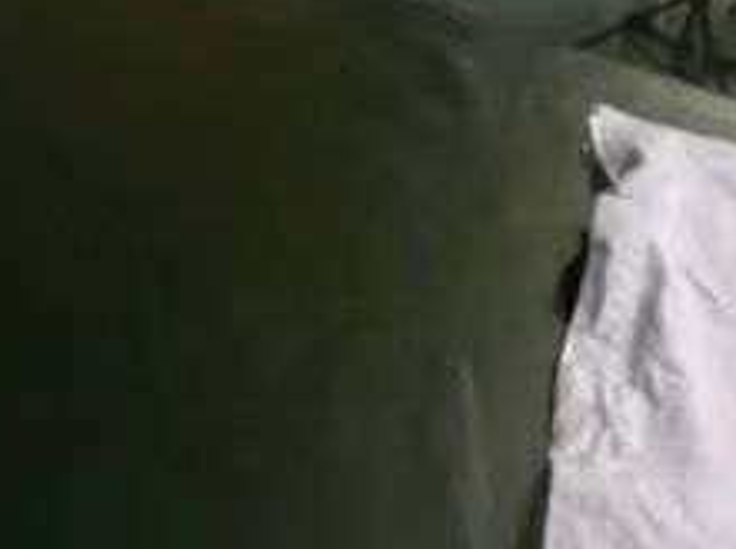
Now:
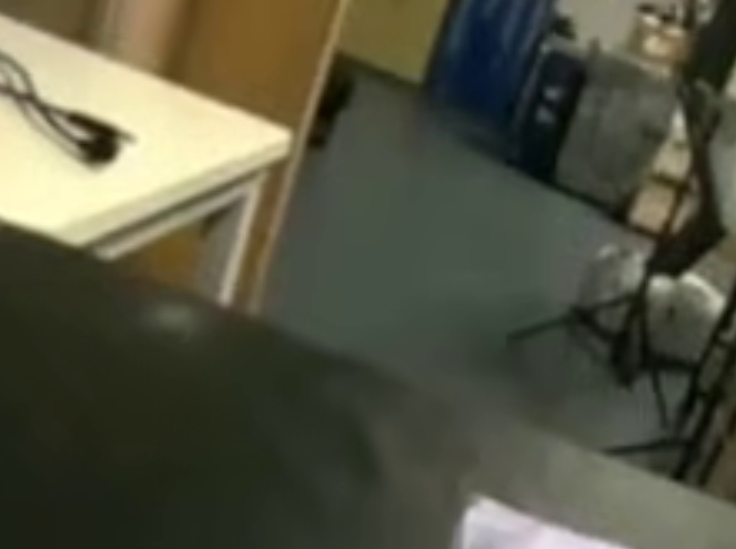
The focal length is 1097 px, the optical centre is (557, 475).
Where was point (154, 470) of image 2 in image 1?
[257, 96]
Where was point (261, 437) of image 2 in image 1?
[352, 68]
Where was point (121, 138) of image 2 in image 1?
out of view
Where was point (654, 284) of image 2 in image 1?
out of view
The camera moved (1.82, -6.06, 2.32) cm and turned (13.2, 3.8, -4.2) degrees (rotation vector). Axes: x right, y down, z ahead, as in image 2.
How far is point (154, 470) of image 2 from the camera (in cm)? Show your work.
Match in image 1: (257, 96)
Lens distortion: small
Without the rotation = (257, 96) rotated by (-13.2, -3.8, 4.2) degrees = (214, 335)
Disparity in y = 335 - 470 = -135 px
Pixels from centre = 335 - 475 = -140 px
Depth = (focal length · move down - pixels from centre · move ahead) / disparity = (1097 · (-6.06) - (-140) · 2.32) / (-135) = (-6647.82 - (-324.8)) / (-135) = -6323.02 / (-135) = 46.8 cm
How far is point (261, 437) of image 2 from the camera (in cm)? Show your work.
Match in image 1: (352, 68)
Lens distortion: small
Without the rotation = (352, 68) rotated by (-13.2, -3.8, 4.2) degrees = (310, 318)
Disparity in y = 318 - 437 = -119 px
Pixels from centre = 318 - 475 = -157 px
Depth = (focal length · move down - pixels from centre · move ahead) / disparity = (1097 · (-6.06) - (-157) · 2.32) / (-119) = (-6647.82 - (-364.24)) / (-119) = -6283.58 / (-119) = 52.8 cm
